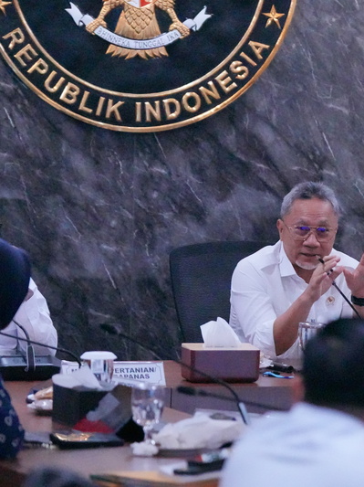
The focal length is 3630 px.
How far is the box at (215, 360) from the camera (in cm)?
975.1
